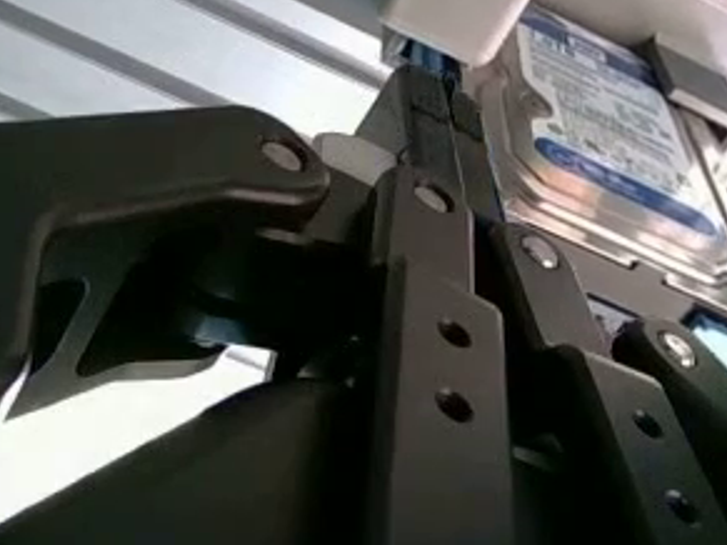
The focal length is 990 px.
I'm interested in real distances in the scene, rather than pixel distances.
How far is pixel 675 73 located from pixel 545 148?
10.7 cm

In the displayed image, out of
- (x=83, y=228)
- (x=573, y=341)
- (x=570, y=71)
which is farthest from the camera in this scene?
(x=570, y=71)

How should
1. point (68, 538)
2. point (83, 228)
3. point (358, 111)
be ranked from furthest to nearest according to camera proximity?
point (358, 111) → point (83, 228) → point (68, 538)

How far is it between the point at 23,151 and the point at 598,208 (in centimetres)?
18.4

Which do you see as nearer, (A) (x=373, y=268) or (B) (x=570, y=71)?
(A) (x=373, y=268)

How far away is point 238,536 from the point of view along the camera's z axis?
0.241 ft

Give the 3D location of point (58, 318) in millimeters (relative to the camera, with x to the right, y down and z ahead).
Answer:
(-29, 4, 96)

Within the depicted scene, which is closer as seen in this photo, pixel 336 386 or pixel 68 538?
pixel 68 538

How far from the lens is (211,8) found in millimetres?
368

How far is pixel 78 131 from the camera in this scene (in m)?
0.100

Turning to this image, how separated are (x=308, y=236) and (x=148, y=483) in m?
0.045

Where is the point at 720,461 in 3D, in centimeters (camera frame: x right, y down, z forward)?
(4.0, 2.1, 11.0)

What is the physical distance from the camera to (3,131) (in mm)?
95

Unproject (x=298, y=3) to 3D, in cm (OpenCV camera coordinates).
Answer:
(-2.4, -10.1, 36.6)

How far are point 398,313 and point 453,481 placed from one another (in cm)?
2.1

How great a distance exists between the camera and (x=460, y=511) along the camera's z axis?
0.075 m

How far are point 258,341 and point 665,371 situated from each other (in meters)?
0.048

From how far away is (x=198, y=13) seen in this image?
0.370 meters

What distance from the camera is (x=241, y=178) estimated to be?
10.6 cm

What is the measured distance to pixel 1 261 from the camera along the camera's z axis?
0.263ft

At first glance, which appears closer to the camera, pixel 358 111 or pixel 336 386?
pixel 336 386

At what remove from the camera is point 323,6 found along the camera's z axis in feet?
1.186

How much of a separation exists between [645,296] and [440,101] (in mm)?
108
